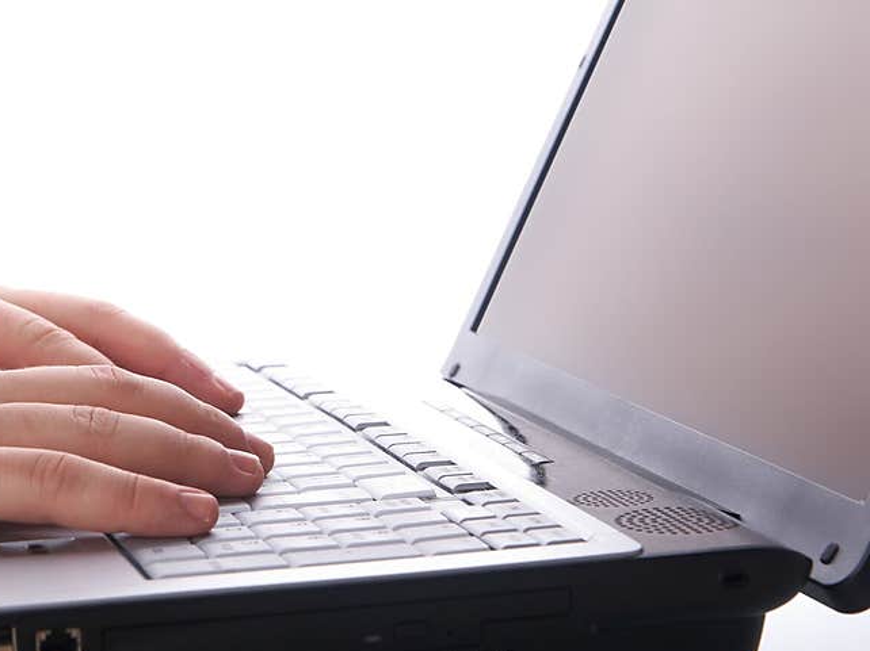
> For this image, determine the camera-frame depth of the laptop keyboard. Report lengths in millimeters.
Around 745 mm
